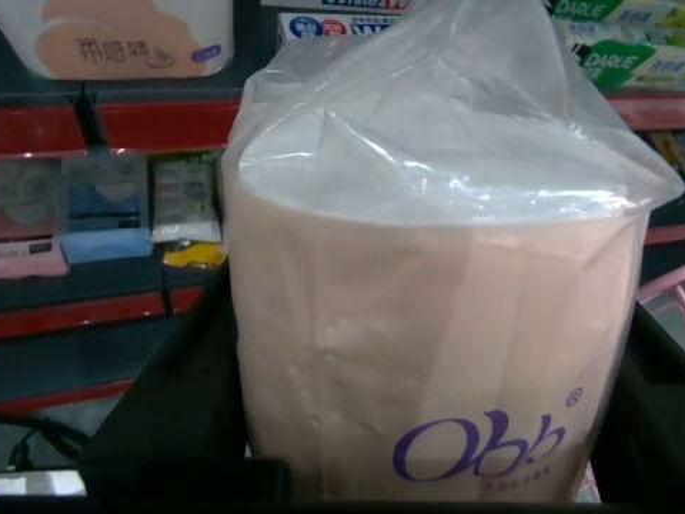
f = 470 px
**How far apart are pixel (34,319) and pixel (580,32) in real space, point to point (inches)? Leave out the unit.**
31.3

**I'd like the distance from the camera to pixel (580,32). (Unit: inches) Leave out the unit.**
16.8

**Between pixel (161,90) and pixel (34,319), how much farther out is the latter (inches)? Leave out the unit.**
13.5

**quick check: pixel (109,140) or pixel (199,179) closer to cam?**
pixel (109,140)

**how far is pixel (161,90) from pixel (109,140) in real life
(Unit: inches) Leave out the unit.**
2.3

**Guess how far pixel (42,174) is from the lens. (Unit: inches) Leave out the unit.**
28.6

